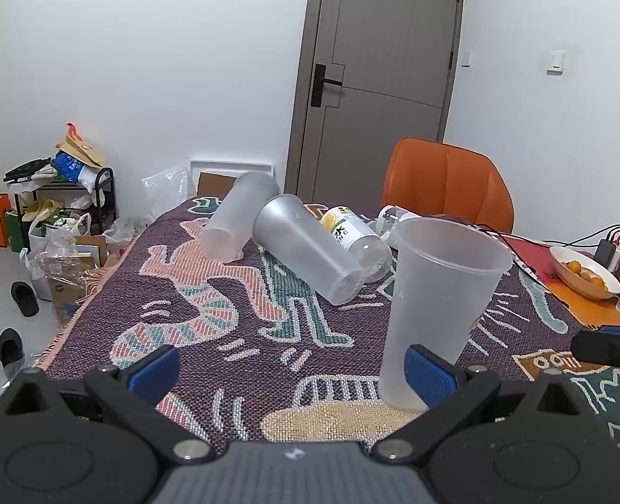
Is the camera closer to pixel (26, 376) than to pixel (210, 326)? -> yep
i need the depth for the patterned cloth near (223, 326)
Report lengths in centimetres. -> ~32.6 centimeters
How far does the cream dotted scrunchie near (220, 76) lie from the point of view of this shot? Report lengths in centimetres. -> not in the image
